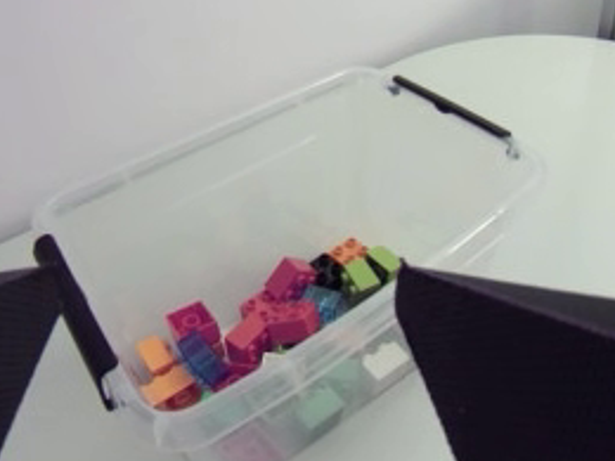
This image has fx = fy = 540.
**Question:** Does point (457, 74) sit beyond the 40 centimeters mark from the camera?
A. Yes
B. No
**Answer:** A. Yes

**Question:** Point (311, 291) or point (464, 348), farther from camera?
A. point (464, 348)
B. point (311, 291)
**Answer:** B. point (311, 291)

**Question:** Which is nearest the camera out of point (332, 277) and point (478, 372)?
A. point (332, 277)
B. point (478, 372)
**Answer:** B. point (478, 372)

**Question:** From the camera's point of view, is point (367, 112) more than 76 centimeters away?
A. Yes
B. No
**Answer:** B. No

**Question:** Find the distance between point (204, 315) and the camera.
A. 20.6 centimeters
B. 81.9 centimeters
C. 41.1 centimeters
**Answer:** C. 41.1 centimeters

